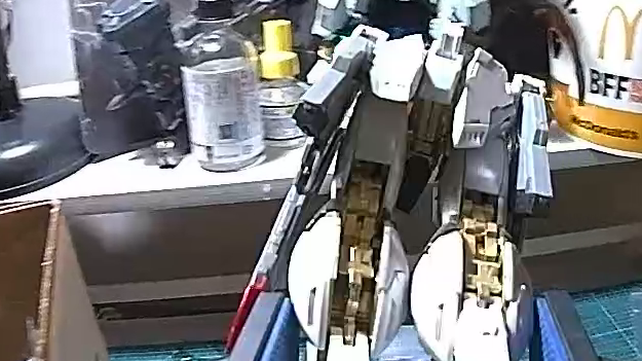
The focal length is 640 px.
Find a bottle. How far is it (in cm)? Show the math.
Location: (221, 65)
Edges: (184, 86), (258, 80)
Size in pixels = √((258 - 184)² + (86 - 80)²) = 74 px
True size ≈ 4.8 cm
Distance from the camera = focal length · true size / size in pixels = 640 · 4.8 / 74 = 41.5 cm
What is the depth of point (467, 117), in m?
0.138
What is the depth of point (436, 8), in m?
0.425
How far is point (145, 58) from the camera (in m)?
0.389
